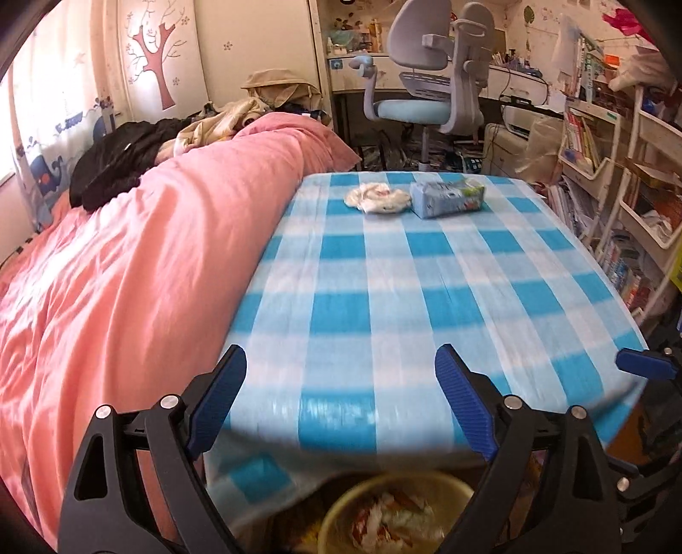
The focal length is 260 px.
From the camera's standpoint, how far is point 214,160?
0.533 metres

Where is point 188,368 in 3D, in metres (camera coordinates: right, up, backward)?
(-0.132, -0.080, -0.193)

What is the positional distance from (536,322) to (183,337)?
34.4 cm

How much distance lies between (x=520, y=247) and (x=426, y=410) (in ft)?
0.894

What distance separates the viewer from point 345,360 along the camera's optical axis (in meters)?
0.212

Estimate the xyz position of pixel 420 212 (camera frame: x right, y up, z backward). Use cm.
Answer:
(12.0, 9.7, -37.3)

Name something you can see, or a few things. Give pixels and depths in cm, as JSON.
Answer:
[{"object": "crumpled wrapper", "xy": [377, 197], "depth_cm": 37.8}]

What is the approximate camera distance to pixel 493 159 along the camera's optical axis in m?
1.141

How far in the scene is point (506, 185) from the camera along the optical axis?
0.446m

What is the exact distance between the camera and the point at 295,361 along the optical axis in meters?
0.214

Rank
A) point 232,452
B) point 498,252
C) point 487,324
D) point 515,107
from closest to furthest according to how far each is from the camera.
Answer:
point 232,452 → point 487,324 → point 498,252 → point 515,107

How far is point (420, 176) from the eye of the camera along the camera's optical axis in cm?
49.4

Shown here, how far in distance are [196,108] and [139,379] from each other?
4.945 feet

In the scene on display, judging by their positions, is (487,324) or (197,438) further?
(487,324)

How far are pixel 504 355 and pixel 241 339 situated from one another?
244 mm

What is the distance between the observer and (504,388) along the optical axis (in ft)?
0.556

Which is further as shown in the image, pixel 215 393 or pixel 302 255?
pixel 302 255

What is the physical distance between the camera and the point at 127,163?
2.079 feet
